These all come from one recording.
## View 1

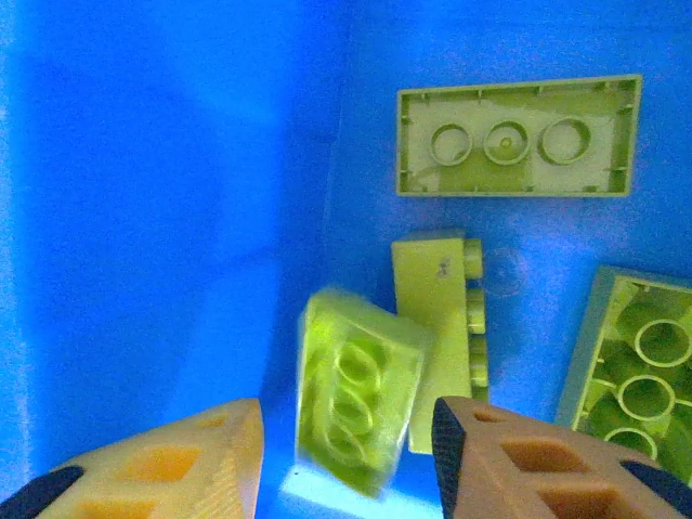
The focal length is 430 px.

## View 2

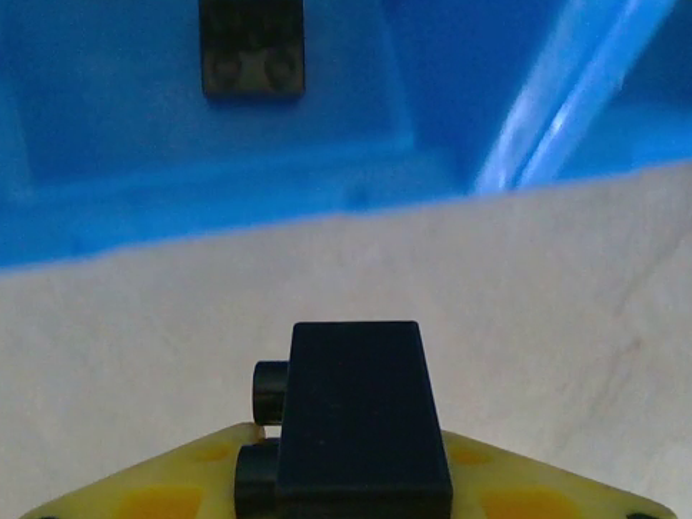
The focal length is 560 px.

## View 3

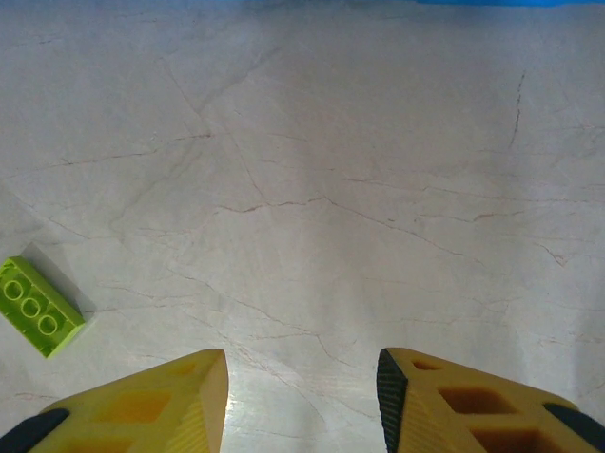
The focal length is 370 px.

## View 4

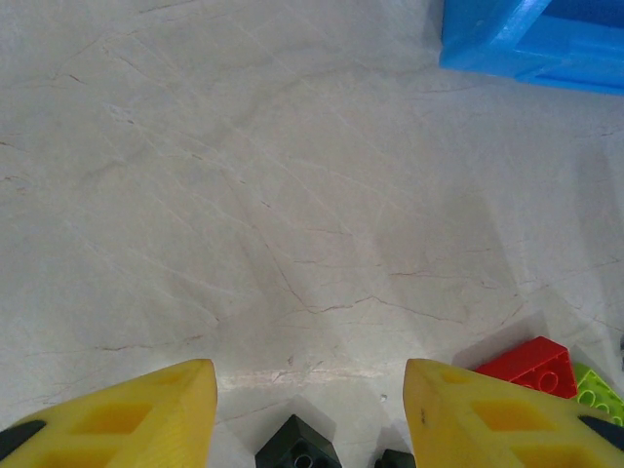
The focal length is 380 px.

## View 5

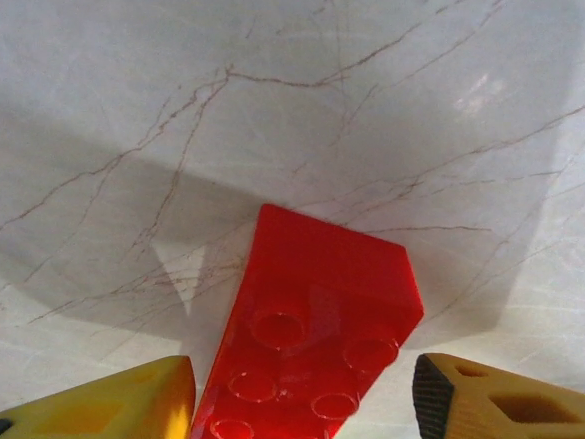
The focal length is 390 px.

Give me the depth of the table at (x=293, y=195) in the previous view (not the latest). It's roughly 7.5 inches from the lens.
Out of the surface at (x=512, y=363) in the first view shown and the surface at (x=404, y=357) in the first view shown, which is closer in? The surface at (x=404, y=357) in the first view shown is nearer the lens.
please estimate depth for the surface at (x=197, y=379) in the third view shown Roughly 2.9 inches.
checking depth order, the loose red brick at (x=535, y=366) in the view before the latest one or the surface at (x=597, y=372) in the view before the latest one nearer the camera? the loose red brick at (x=535, y=366) in the view before the latest one
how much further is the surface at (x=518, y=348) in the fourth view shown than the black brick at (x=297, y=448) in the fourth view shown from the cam By about 1.6 inches.
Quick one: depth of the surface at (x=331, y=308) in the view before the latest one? Somewhere near 8.0 inches.
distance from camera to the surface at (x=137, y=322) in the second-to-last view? Its depth is about 7.2 inches.
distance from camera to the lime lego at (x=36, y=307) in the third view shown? That's 9.5 inches.
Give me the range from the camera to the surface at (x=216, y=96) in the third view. Depth: 9.2 inches.
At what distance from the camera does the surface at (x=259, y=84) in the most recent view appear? Roughly 2.6 inches.
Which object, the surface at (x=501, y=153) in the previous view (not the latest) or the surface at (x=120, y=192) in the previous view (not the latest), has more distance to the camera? The surface at (x=501, y=153) in the previous view (not the latest) is more distant.
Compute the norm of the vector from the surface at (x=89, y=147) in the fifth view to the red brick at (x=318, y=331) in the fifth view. Estimated: 2.1 inches.
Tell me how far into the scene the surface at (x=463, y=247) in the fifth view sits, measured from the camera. 3.2 inches or so.
